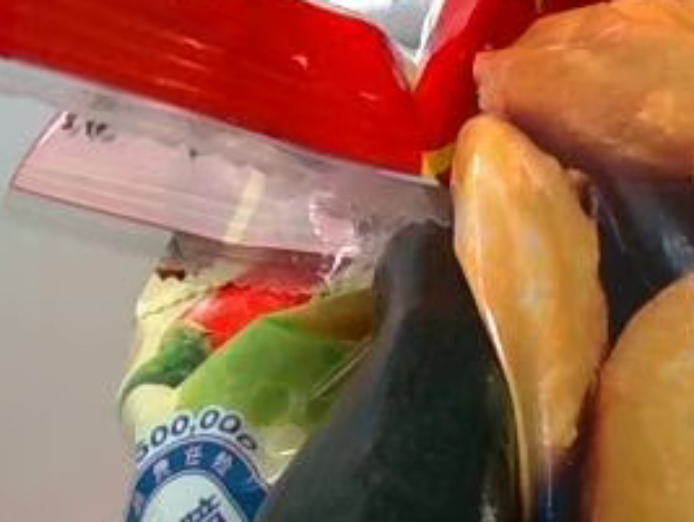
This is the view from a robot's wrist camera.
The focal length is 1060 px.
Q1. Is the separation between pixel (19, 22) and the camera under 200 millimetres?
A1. Yes.

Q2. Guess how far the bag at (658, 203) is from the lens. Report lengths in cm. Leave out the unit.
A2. 7.1

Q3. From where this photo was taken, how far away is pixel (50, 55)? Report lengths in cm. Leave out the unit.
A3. 8.5

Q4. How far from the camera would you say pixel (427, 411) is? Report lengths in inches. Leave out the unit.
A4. 2.6

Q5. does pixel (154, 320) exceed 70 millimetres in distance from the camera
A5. Yes.

